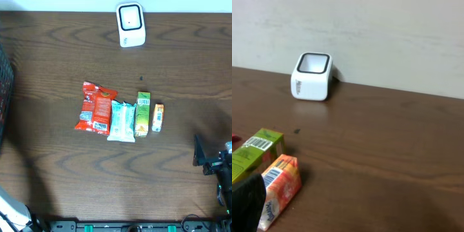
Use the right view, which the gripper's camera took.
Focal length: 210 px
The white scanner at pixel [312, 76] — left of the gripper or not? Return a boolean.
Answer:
True
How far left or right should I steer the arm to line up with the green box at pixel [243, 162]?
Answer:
Left 14.6 cm.
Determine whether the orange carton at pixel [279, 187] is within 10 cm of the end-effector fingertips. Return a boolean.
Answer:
False
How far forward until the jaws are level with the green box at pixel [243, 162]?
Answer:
About 12.7 cm.
